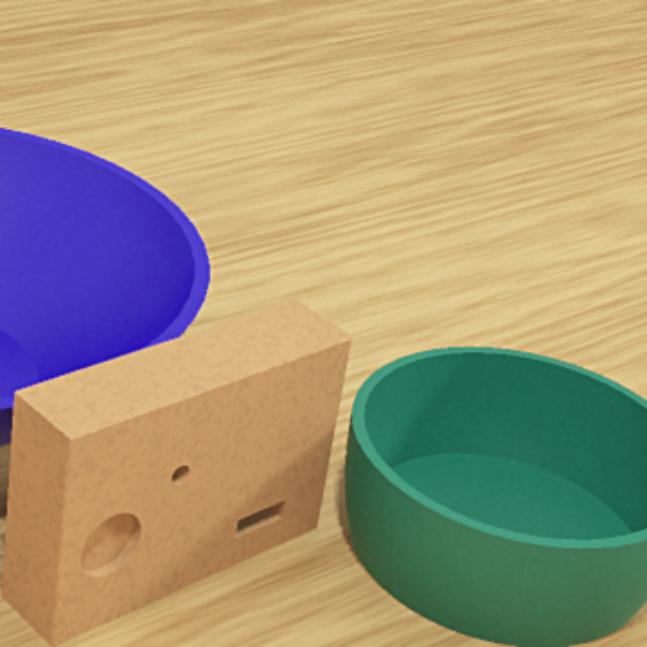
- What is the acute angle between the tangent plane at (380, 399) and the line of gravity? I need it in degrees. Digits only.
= 2
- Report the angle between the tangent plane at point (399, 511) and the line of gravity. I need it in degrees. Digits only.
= 2
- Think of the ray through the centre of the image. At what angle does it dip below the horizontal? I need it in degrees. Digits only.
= 30
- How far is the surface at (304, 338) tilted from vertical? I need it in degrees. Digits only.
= 90
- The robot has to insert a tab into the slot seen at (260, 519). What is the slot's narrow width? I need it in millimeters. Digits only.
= 6
